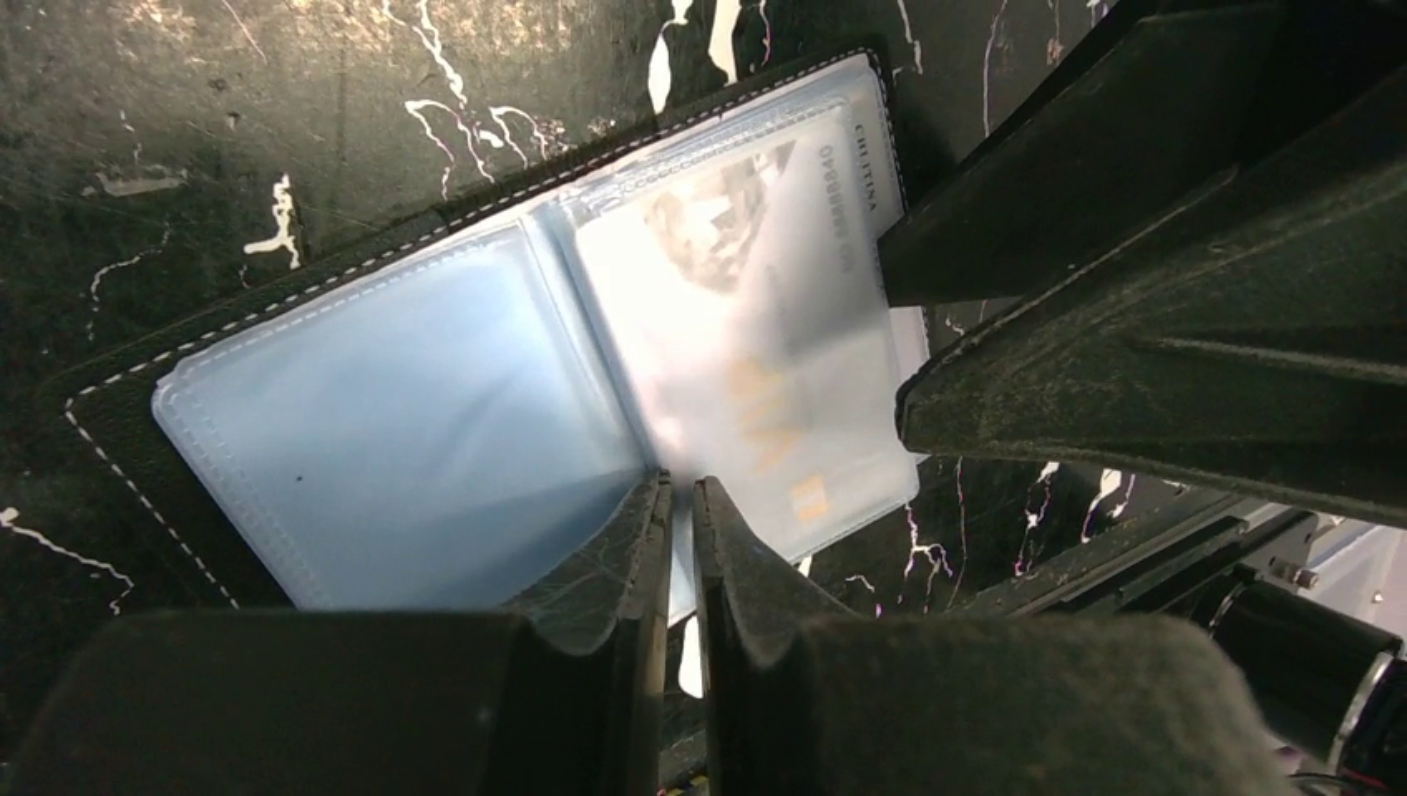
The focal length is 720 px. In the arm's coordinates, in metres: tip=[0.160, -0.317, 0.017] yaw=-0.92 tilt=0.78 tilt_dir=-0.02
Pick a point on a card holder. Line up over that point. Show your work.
Card holder: pixel (457, 430)
Where the gripper would land: (663, 479)
Gap right in the image ≈ -0.045 m
Gap up in the image ≈ 0.022 m
Image right, in the arm's axes = (cos(yaw), sin(yaw)) = (cos(-0.92), sin(-0.92)) = (0.606, -0.796)
Image up, in the arm's axes = (-sin(yaw), cos(yaw)) = (0.796, 0.606)
Move = gap right × image right + gap up × image up = -0.045 × (0.606, -0.796) + 0.022 × (0.796, 0.606) = (-0.010, 0.049) m
Target = tip + move = (0.160, -0.317) + (-0.010, 0.049) = (0.150, -0.268) m
Distance to move = √((-0.010)² + 0.049²) = 0.050 m
Lined up to begin with (within 0.02 m)? 0.050 ≥ 0.02, so no
